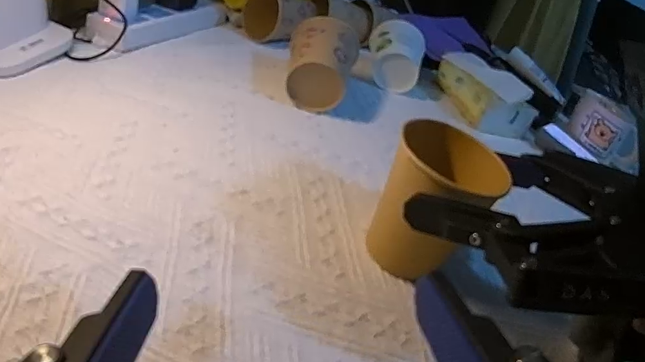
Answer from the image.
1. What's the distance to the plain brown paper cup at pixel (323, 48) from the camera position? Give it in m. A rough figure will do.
0.34 m
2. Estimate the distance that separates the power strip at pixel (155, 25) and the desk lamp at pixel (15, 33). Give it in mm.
155 mm
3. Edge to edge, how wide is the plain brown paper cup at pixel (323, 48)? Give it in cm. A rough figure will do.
6 cm
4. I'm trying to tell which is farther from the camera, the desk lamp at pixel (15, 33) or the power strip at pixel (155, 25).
The power strip
